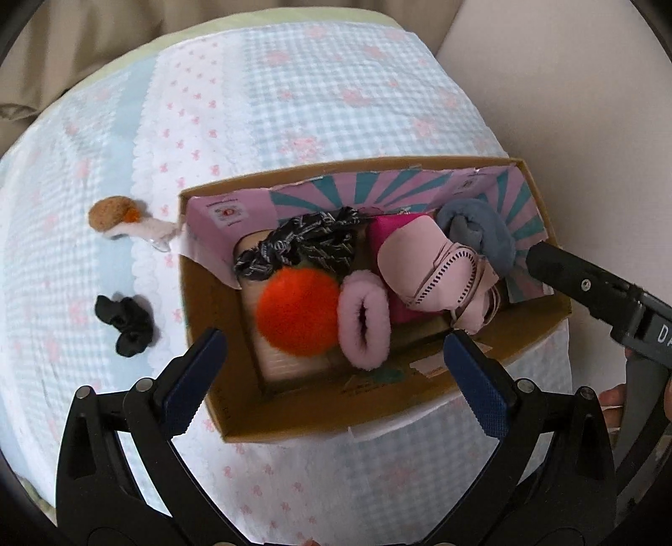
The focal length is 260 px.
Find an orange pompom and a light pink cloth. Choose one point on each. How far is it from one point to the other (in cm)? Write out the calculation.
Orange pompom: at (297, 308), depth ≈ 19.1 cm
Light pink cloth: at (365, 340), depth ≈ 19.6 cm
Offset in the image plane ≈ 5.9 cm
Depth offset = 19.6 - 19.1 = 0.5 cm
Straight-line distance = √(offset in the image plane² + depth offset²) = √(5.9² + 0.5²) = 5.9 cm
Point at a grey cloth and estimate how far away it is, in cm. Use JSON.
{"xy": [470, 222], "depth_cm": 20.9}
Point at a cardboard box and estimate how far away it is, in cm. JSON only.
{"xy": [246, 412], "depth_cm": 16.2}
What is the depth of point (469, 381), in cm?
8.1
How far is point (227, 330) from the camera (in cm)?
18.5
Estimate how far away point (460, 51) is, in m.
0.469
